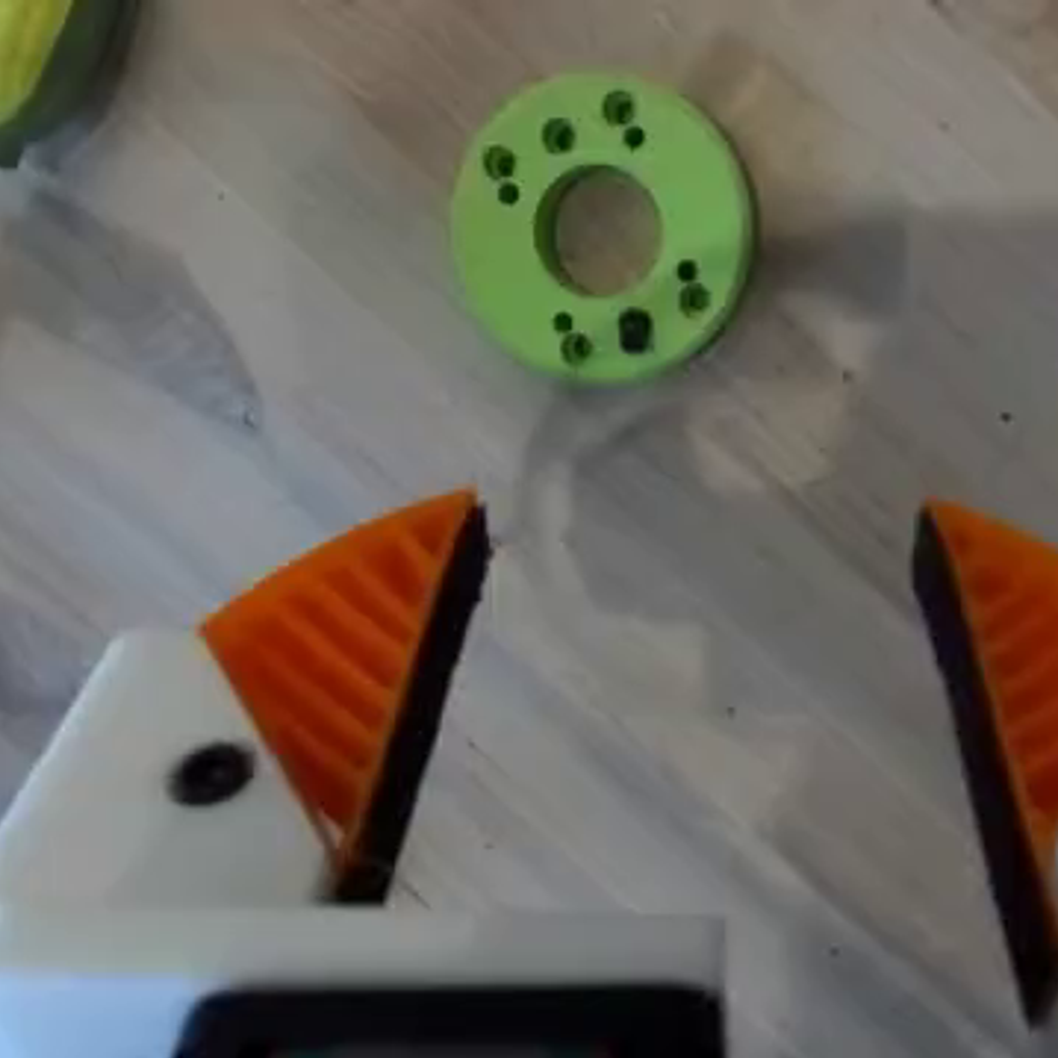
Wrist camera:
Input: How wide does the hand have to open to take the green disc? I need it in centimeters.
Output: 8.8 cm
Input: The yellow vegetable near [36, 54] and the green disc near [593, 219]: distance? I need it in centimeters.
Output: 16.6 cm
